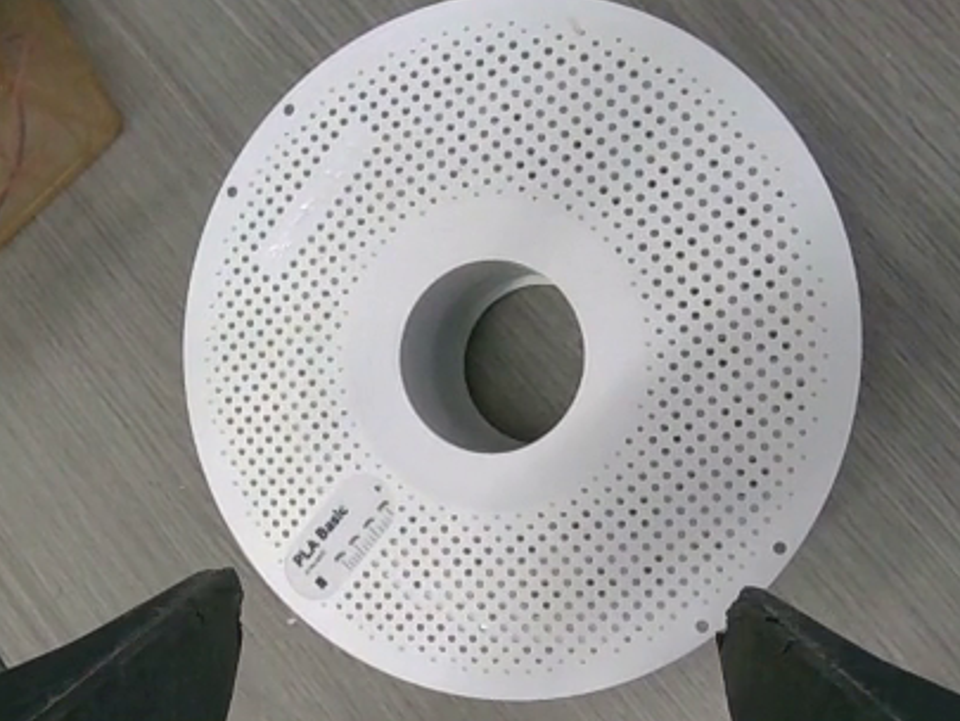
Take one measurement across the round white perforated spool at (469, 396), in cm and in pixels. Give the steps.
Physical span ≈ 19.8 cm
Edge pixels: (274, 592), (767, 99)
Span in pixels = sqrt((767 - 274)^2 + (592 - 99)^2) = 697 px
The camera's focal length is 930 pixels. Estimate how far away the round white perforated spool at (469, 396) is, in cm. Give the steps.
Depth = focal length * physical span / span in pixels = 930 * 19.8 / 697 = 26.4 cm
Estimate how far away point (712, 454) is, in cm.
24.9
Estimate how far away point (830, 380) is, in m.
0.239
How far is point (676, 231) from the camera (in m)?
0.247
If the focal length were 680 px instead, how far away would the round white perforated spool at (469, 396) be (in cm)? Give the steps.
Depth = focal length * physical span / span in pixels = 680 * 19.8 / 697 = 19.3 cm
